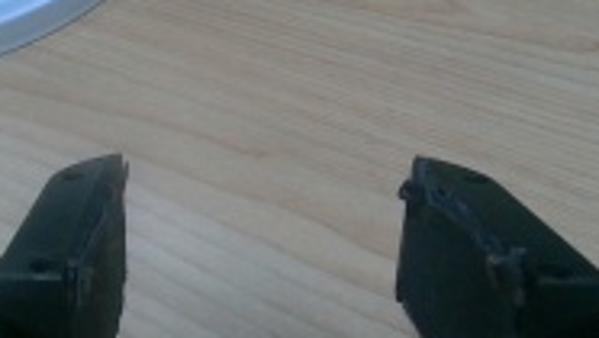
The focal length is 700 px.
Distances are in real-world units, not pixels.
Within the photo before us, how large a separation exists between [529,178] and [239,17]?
11.1cm

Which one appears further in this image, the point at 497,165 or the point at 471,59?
the point at 471,59

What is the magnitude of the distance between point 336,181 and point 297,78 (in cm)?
4.4

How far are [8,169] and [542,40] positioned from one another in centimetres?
18.5

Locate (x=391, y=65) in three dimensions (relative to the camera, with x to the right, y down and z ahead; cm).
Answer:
(3.0, -3.5, 24.3)

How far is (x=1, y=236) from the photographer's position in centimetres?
18.5

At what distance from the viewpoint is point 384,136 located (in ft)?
0.73

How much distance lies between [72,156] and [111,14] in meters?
0.07

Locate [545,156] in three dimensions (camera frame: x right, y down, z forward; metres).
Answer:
(0.073, -0.004, 0.224)

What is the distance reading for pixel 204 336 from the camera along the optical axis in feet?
0.57

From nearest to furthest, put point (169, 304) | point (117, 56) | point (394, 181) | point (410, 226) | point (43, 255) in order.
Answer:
1. point (43, 255)
2. point (410, 226)
3. point (169, 304)
4. point (394, 181)
5. point (117, 56)

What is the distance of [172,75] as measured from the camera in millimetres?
230

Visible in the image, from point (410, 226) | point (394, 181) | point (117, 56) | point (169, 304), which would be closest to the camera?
point (410, 226)

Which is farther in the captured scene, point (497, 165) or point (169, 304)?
point (497, 165)

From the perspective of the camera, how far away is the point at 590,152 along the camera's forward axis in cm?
22.7

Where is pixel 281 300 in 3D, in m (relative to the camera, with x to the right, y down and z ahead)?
(-0.005, 0.034, 0.183)

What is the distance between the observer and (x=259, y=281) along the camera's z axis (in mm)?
186

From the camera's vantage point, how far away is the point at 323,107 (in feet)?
0.75

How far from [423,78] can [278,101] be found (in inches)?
1.95

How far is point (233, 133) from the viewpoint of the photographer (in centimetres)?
21.8

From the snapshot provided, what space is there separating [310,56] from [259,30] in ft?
0.07

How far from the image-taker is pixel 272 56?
0.790 feet
